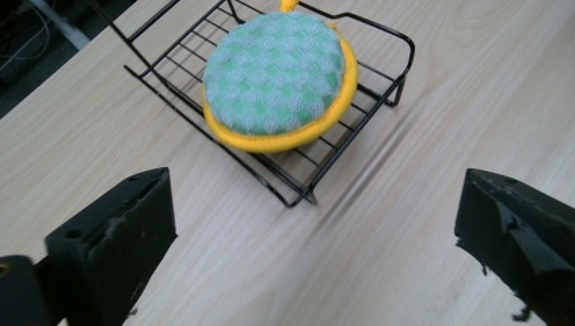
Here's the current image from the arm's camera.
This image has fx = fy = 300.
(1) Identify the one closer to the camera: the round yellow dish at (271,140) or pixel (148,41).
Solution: The round yellow dish at (271,140).
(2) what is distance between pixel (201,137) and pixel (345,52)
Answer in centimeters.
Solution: 14.7 cm.
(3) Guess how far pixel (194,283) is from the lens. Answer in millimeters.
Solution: 224 mm.
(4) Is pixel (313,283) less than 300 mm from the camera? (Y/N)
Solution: Y.
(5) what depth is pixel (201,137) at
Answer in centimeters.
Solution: 27.3 cm.
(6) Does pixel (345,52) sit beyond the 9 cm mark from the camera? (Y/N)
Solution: Y.
